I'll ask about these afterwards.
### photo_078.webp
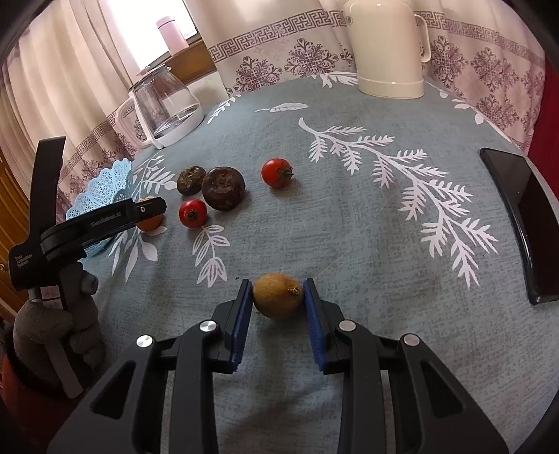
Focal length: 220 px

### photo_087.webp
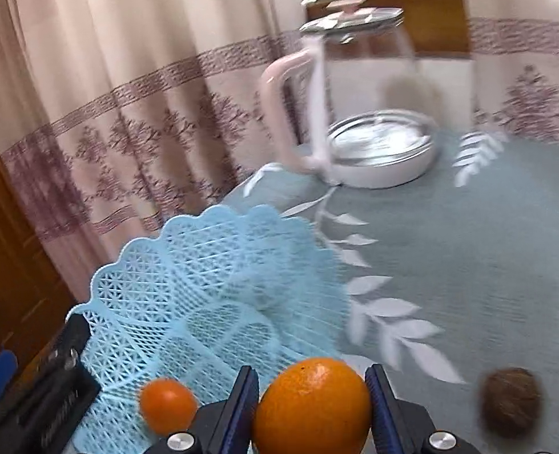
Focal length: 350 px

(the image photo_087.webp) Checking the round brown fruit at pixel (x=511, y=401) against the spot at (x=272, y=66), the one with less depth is the round brown fruit at pixel (x=511, y=401).
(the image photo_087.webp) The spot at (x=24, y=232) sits one hundred forty centimetres from the camera.
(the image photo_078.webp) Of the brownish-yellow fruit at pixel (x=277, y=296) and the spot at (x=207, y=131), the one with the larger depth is the spot at (x=207, y=131).
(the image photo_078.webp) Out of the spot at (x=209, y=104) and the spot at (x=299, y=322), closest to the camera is the spot at (x=299, y=322).
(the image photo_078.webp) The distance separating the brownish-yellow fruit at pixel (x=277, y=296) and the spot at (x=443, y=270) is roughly ten centimetres.
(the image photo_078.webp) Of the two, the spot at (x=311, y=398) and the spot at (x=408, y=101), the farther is the spot at (x=408, y=101).
